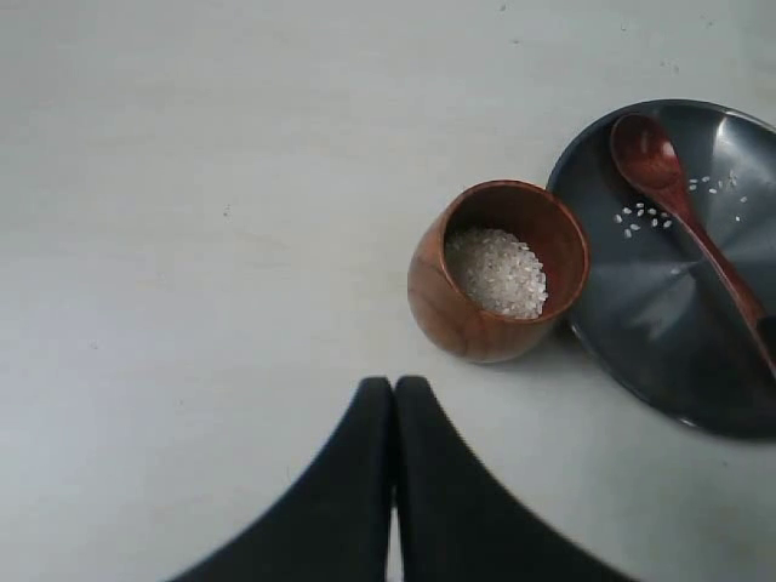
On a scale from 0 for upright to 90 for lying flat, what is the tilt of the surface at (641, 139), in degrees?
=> 74
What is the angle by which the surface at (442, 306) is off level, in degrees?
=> 84
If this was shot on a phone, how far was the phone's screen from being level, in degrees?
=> 21
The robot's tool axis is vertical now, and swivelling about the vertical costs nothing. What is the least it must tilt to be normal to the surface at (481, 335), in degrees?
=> 85
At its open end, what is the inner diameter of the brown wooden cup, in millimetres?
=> 65
